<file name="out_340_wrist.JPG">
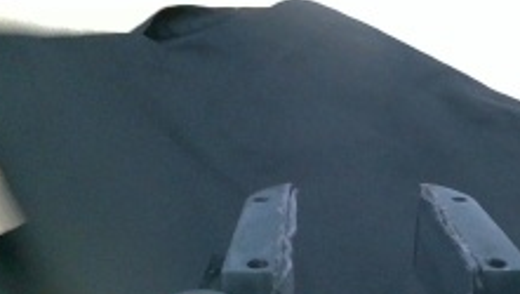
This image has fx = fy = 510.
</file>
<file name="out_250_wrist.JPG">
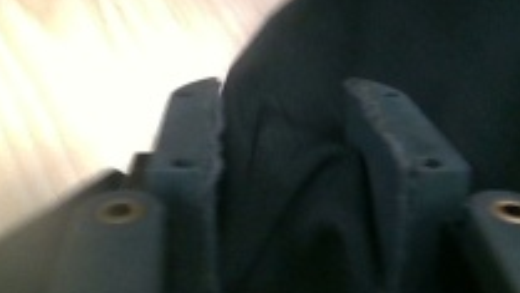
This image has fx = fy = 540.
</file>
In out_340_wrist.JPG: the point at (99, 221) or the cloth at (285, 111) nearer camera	the point at (99, 221)
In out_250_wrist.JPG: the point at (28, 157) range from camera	123 mm
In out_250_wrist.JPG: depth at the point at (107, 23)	137 mm
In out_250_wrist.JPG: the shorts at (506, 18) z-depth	142 mm
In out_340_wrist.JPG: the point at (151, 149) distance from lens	315 mm
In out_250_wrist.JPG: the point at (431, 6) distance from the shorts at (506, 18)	19 mm
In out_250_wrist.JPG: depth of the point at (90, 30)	136 mm
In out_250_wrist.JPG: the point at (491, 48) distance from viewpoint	137 mm
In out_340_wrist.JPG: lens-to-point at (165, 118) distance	336 mm
